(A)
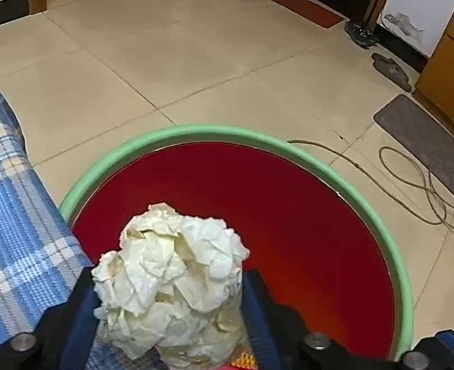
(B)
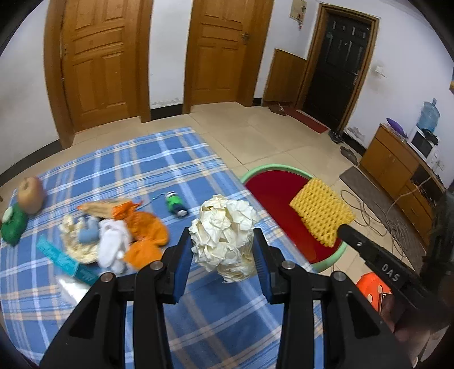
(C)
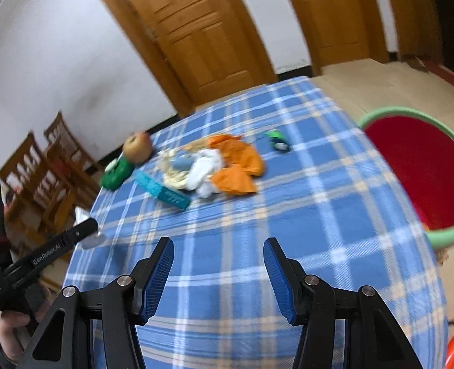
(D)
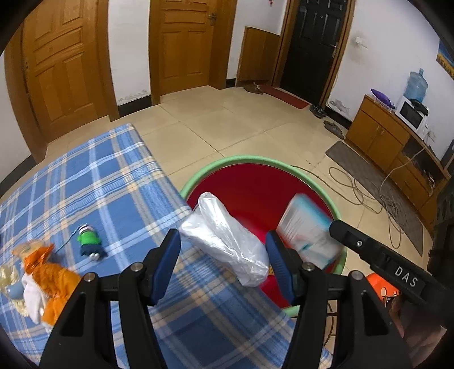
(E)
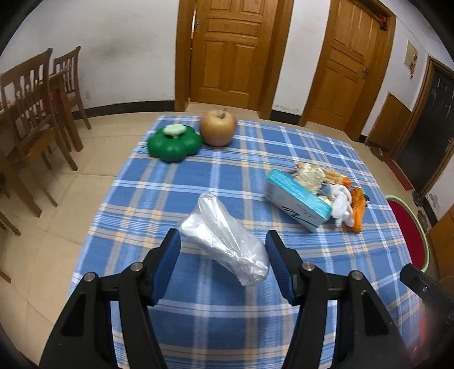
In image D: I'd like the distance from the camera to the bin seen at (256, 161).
Along the camera's viewing axis, the bin seen at (256, 161) is 28.7 centimetres out.

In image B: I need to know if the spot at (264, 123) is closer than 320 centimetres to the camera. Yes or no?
yes

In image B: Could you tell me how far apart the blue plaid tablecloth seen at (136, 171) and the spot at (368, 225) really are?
Between the blue plaid tablecloth seen at (136, 171) and the spot at (368, 225), the distance is 148.7 centimetres.

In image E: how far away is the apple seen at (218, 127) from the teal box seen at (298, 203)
The vector from the teal box seen at (298, 203) to the apple seen at (218, 127) has a length of 17.7 centimetres.

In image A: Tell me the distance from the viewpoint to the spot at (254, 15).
From where the picture was taken, the spot at (254, 15) is about 180.7 centimetres away.

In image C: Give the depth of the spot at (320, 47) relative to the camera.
The distance between the lens and the spot at (320, 47) is 147.0 centimetres.

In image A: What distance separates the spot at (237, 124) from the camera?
The camera is separated from the spot at (237, 124) by 112.9 centimetres.

